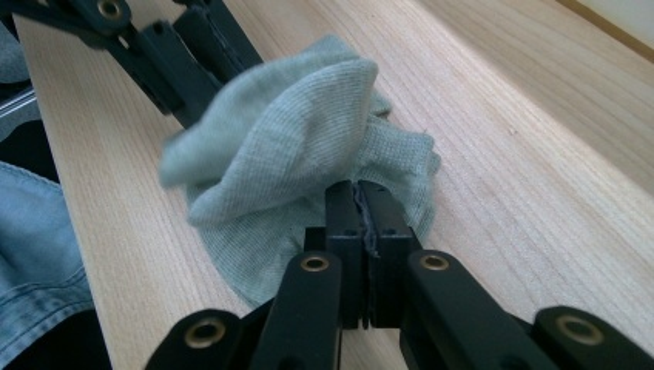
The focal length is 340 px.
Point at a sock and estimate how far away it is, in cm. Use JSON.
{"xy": [293, 131], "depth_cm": 7.6}
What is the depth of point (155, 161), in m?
0.14
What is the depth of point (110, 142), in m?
0.14
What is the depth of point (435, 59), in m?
0.14
